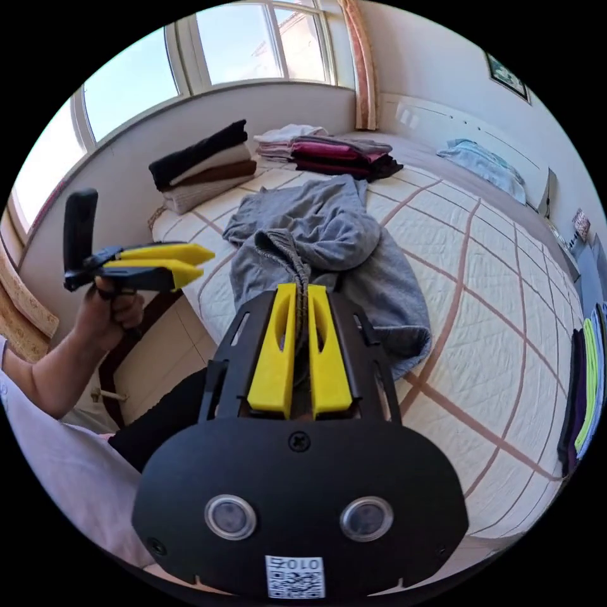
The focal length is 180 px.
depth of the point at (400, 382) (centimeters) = 17
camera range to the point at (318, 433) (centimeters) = 5
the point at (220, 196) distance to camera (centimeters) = 50
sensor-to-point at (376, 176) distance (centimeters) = 44
